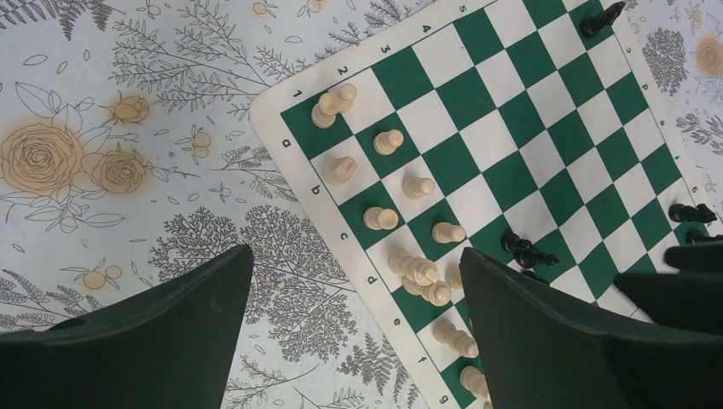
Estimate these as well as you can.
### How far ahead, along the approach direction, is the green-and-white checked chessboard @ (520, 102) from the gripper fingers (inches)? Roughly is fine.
7 in

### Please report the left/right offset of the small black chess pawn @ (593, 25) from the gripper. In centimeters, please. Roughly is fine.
right 20 cm

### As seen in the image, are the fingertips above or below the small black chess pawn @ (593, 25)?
below

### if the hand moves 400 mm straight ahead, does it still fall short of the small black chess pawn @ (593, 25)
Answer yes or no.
no

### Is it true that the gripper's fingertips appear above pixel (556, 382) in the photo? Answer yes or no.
yes

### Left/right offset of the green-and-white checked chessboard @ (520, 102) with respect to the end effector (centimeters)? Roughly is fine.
right 13 cm

